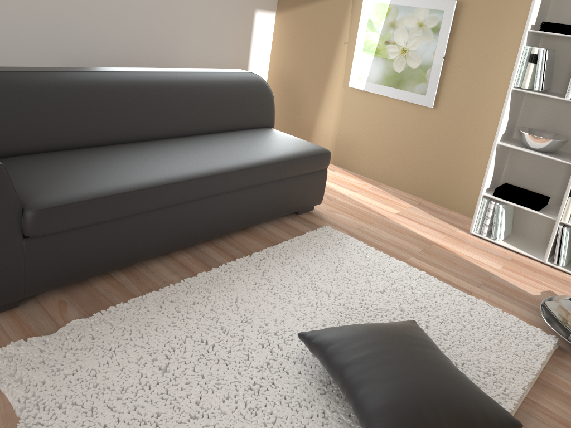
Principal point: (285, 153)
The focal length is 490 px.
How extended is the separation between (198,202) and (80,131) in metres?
0.72

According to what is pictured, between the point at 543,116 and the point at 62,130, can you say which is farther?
the point at 543,116

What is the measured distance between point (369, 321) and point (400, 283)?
17.1 inches

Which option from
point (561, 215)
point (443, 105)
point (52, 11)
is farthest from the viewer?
point (443, 105)

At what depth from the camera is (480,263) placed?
3.04m

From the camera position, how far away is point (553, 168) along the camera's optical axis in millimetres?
3339

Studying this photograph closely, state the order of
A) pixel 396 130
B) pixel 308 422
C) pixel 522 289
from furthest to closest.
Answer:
pixel 396 130 → pixel 522 289 → pixel 308 422

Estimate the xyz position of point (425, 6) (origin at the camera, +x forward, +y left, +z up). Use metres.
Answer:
(3.78, -1.08, 1.13)

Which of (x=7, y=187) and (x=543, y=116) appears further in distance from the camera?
(x=543, y=116)

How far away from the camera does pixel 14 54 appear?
321 cm

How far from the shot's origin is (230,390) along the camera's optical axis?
1.71 meters

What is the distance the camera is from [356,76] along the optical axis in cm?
428

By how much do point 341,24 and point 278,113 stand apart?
1.12m

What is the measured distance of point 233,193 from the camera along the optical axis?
2751 mm

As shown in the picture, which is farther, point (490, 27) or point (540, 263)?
point (490, 27)

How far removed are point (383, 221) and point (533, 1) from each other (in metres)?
1.70

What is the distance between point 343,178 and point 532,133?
1.54 m

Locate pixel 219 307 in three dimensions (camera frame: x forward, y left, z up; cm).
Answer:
(217, 29, -68)

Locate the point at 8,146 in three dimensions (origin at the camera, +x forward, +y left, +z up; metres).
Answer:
(2.31, 1.31, 0.03)

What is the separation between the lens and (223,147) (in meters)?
2.96

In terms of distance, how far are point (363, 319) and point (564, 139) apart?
1943 millimetres

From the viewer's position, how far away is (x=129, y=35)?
3.76 meters

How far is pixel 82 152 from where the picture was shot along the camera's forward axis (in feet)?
8.26
